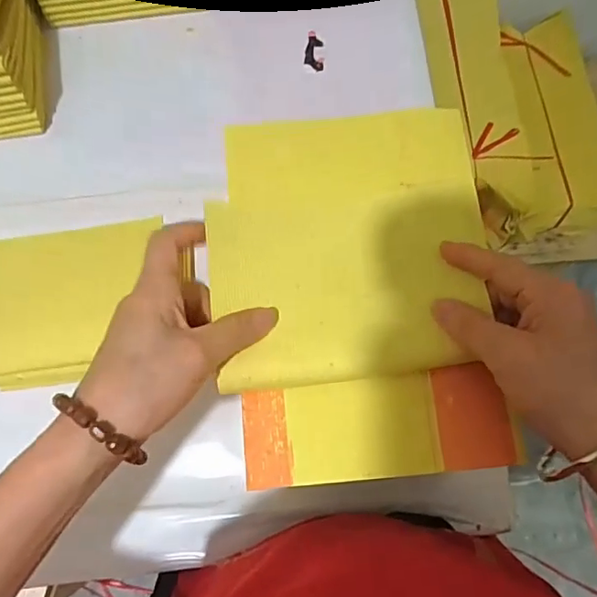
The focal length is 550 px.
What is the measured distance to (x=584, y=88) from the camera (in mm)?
1231

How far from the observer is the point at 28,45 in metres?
0.519

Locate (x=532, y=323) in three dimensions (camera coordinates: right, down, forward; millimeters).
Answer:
(116, 12, 272)

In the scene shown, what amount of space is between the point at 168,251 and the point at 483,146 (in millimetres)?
884

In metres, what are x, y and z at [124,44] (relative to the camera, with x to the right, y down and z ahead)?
(-0.177, -0.259, 0.558)

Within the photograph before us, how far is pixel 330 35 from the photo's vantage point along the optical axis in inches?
21.71

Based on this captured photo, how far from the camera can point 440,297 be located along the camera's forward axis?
31.3 centimetres

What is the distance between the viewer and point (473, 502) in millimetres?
432

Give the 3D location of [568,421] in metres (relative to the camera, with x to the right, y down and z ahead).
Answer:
(0.127, 0.058, 0.259)

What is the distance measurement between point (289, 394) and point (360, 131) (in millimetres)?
181

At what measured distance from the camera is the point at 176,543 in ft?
1.405

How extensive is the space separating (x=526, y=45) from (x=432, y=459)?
128.3 centimetres

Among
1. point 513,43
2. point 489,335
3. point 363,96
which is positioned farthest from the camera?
point 513,43

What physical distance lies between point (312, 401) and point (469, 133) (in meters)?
0.868

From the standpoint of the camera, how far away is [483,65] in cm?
106.6

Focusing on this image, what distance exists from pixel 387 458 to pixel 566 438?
0.304 ft

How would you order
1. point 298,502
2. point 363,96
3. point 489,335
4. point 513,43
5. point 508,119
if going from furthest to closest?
point 513,43
point 508,119
point 363,96
point 298,502
point 489,335

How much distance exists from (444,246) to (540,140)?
1024 millimetres

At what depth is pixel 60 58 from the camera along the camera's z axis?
0.555m

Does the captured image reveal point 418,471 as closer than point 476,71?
Yes

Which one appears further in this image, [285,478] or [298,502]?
[298,502]

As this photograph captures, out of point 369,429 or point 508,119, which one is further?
point 508,119

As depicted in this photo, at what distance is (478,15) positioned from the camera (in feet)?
3.560
